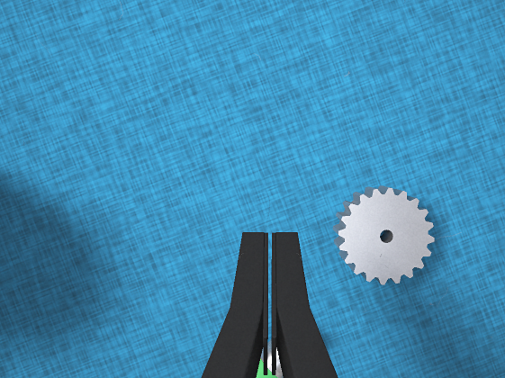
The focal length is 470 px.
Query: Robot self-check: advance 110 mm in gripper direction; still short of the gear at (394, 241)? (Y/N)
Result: N.
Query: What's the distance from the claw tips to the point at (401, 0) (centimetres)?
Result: 16.2 cm from the fingertips.
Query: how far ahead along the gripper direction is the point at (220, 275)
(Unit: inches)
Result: The point at (220, 275): 2.1 in.
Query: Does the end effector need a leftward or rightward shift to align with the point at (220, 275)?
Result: Left, I think.
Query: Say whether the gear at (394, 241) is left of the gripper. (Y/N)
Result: N.
